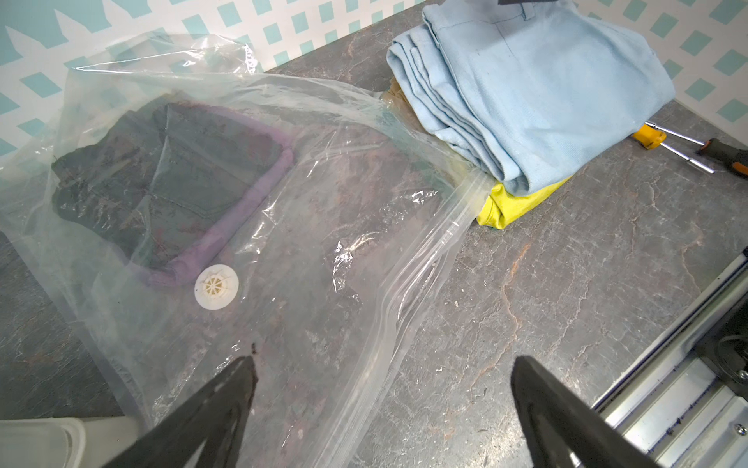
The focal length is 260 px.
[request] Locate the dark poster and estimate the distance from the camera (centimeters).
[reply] Not visible
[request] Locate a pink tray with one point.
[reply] No pink tray in this image
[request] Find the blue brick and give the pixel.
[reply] Not in the image
